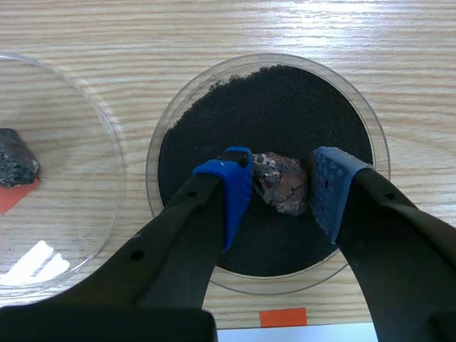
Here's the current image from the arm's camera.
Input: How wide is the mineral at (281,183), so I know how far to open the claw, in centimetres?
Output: Just about 2.4 cm.
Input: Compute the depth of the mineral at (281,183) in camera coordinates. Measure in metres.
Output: Roughly 0.139 m.
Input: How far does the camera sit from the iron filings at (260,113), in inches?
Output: Approximately 4.9 in.
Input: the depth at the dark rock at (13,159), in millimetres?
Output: About 108 mm from the camera.
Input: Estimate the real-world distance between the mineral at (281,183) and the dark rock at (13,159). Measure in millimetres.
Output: Roughly 101 mm.
